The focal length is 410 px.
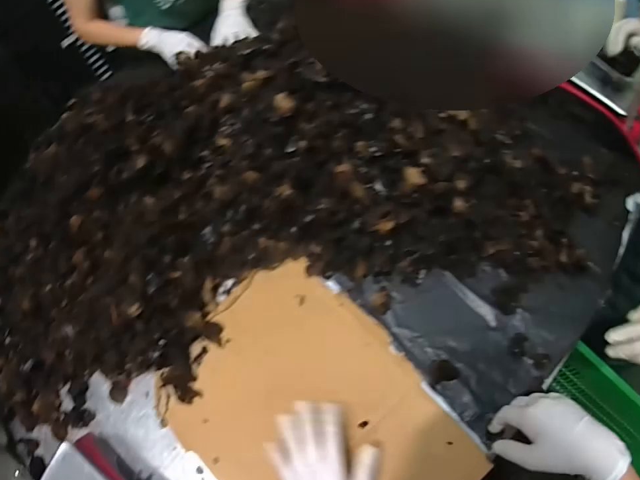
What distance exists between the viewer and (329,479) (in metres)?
0.346

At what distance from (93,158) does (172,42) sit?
378mm

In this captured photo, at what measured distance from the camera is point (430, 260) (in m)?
0.519

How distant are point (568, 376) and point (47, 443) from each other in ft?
3.251

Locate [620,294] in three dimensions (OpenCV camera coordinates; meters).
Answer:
(0.532, 0.066, 0.568)

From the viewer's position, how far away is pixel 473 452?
400mm

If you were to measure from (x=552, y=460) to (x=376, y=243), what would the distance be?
33.2 cm

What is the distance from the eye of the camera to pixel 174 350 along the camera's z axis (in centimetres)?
48.0

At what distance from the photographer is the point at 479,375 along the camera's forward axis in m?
0.448

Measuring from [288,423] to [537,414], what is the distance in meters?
0.260

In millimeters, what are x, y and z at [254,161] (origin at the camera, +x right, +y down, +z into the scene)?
(-85, -106, 535)

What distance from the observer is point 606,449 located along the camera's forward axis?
254 mm

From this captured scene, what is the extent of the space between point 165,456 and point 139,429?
0.054 m

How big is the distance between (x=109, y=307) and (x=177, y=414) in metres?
0.168

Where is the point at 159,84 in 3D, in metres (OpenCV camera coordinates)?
(-0.246, -0.258, 0.583)

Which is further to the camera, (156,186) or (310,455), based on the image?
(156,186)

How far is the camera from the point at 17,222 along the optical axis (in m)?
0.480

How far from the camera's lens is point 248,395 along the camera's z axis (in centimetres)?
46.2

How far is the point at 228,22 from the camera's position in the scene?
0.749m
